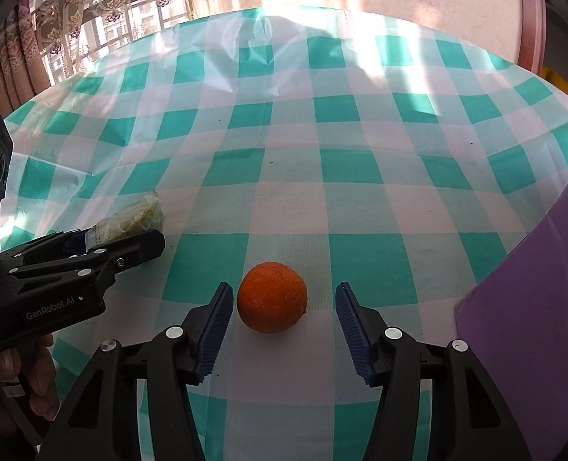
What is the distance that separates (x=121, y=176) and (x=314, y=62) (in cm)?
31.0

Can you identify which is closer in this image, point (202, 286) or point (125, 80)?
point (202, 286)

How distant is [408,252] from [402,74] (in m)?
0.282

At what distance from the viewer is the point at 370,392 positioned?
0.096 meters

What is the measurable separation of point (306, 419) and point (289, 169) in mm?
196

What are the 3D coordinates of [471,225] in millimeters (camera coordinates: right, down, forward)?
(166, -5, 158)

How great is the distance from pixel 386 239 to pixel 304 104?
220 millimetres

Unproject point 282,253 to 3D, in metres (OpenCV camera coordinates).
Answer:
(-0.001, 0.015, 0.156)

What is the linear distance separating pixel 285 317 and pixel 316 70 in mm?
331

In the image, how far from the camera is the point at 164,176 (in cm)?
22.5

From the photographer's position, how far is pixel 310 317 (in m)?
0.127

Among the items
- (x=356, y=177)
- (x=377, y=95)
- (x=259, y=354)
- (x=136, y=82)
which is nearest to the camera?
(x=259, y=354)

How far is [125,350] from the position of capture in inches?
2.41

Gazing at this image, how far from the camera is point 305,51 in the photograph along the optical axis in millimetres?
271

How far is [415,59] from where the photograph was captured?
0.795ft

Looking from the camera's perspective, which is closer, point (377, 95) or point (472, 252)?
point (472, 252)

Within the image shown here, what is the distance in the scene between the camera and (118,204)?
205 mm

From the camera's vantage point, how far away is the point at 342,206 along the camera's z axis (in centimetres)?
17.9

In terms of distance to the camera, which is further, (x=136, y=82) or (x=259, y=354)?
(x=136, y=82)

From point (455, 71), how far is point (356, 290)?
374 millimetres

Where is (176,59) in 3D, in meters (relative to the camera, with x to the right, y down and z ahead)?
(-0.178, -0.283, 0.279)

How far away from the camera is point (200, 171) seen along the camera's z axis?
223mm

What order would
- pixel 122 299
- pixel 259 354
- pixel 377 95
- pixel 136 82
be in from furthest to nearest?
pixel 136 82 → pixel 377 95 → pixel 122 299 → pixel 259 354
